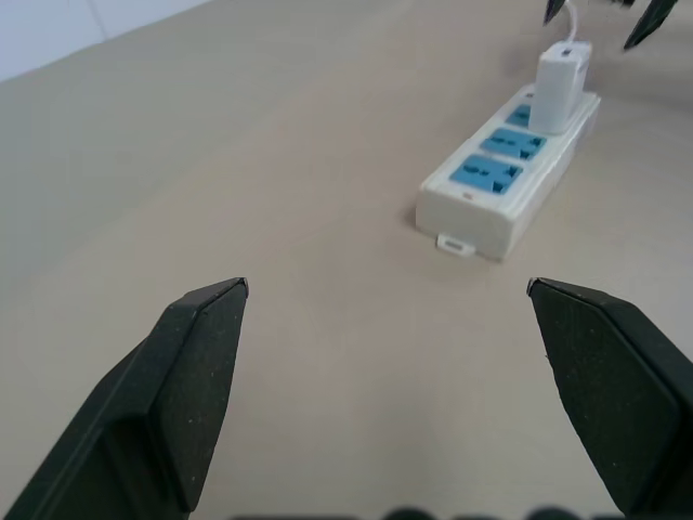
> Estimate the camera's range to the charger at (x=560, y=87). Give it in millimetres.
267 mm
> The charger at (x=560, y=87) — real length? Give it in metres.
0.06 m
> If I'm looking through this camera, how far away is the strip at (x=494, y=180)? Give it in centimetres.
25 cm
